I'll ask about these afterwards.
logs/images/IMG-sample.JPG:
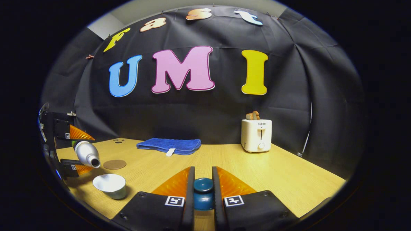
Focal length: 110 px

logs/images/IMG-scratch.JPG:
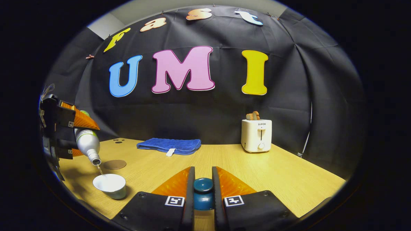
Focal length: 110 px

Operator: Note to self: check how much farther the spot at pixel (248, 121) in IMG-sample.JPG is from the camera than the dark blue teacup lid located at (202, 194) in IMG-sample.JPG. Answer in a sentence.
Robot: The range offset of the spot at pixel (248, 121) in IMG-sample.JPG beyond the dark blue teacup lid located at (202, 194) in IMG-sample.JPG is 0.413 m.
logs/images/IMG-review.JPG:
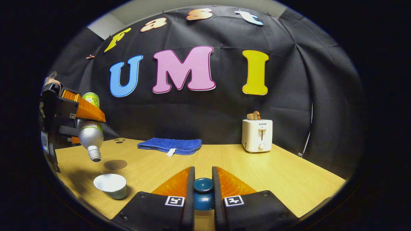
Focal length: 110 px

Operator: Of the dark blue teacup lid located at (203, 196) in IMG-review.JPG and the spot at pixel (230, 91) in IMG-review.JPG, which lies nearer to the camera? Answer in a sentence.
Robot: Of the dark blue teacup lid located at (203, 196) in IMG-review.JPG and the spot at pixel (230, 91) in IMG-review.JPG, the lower depth value goes to the dark blue teacup lid located at (203, 196) in IMG-review.JPG.
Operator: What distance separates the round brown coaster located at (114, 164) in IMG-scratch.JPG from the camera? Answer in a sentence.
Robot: The photo places the round brown coaster located at (114, 164) in IMG-scratch.JPG at a depth of 0.298 m.
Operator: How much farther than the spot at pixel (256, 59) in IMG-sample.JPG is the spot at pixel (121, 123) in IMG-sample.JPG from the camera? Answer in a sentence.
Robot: The depth of the spot at pixel (121, 123) in IMG-sample.JPG exceeds that of the spot at pixel (256, 59) in IMG-sample.JPG by 0.163 m.
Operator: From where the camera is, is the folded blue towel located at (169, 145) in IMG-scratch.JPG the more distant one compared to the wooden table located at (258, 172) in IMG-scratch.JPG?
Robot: yes
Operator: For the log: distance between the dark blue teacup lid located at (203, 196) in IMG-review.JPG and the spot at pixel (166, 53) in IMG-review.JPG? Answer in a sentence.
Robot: As the crow flies, the dark blue teacup lid located at (203, 196) in IMG-review.JPG to the spot at pixel (166, 53) in IMG-review.JPG is 0.791 m.
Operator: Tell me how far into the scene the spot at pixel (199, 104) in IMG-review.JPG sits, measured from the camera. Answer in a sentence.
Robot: The spot at pixel (199, 104) in IMG-review.JPG sits 0.651 m from the camera.
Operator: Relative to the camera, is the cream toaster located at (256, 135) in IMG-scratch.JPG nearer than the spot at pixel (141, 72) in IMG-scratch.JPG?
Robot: yes
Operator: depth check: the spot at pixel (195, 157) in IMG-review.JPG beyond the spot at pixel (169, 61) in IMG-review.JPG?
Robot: no
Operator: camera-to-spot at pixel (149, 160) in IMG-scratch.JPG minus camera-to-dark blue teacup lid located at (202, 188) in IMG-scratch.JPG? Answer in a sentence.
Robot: The camera's distance to the spot at pixel (149, 160) in IMG-scratch.JPG is greater than its distance to the dark blue teacup lid located at (202, 188) in IMG-scratch.JPG by 0.313 m.
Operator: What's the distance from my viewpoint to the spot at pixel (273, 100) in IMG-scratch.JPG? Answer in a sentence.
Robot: The spot at pixel (273, 100) in IMG-scratch.JPG is at a depth of 0.585 m.
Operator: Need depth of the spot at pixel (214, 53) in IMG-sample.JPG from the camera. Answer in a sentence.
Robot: In camera coordinates, the spot at pixel (214, 53) in IMG-sample.JPG has a depth of 0.573 m.
